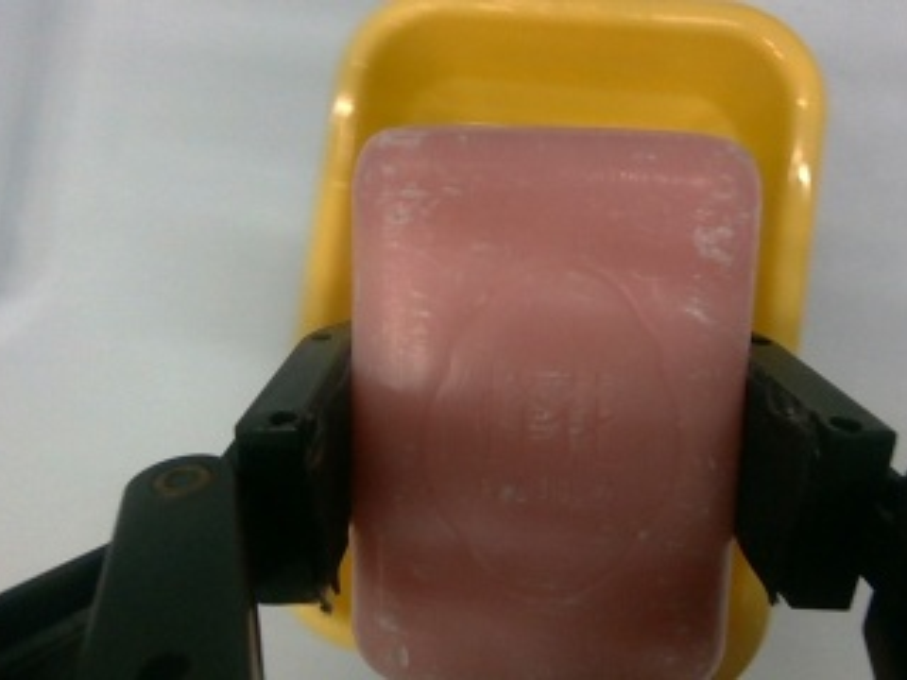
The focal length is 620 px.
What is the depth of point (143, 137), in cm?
16.9
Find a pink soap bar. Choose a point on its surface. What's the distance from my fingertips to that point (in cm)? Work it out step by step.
Where the fingertips would meet: at (518, 375), depth ≈ 11.2 cm
Pink soap bar: at (556, 247), depth ≈ 6.8 cm
Ahead = object depth - fingertip depth = 6.8 - 11.2 = -4.4 cm
Right of the fingertips ≈ 0.1 cm
Down from the fingertips ≈ -1.7 cm
Distance = √(ahead² + right² + down²) = √((-4.4)² + 0.1² + (-1.7)²) = 4.7 cm
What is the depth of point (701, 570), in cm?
7.4
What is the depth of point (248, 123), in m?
0.166
